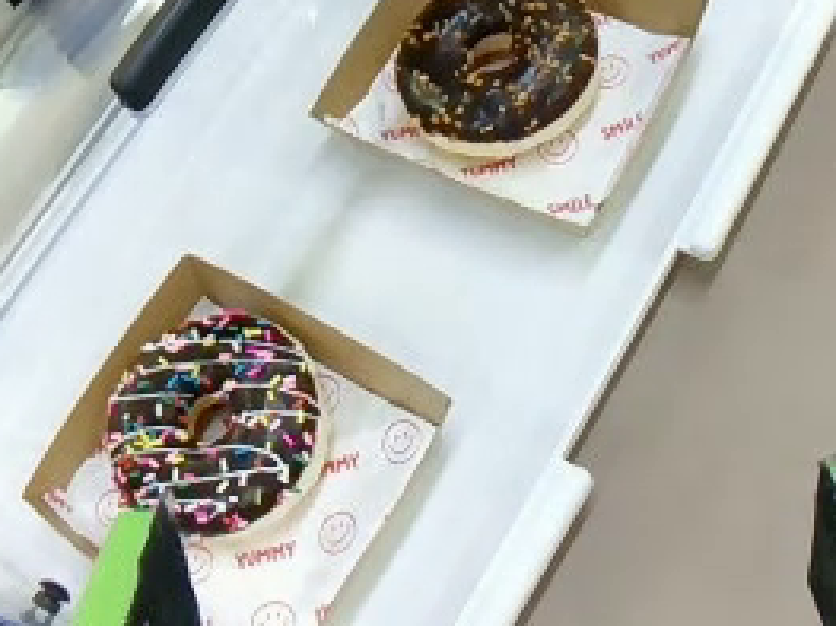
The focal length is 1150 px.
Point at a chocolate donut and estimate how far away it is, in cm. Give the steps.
Pixel: (497, 61)
Opposite edges: (406, 109), (591, 17)
Size in the image = √((591 − 406)² + (109 − 17)²) = 207 px
True size ≈ 9.2 cm
Distance from the camera = focal length × true size ÷ size in the image = 1150 × 9.2 ÷ 207 = 51.1 cm
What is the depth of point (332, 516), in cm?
44.5
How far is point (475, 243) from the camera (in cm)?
49.3
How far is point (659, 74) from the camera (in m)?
0.503
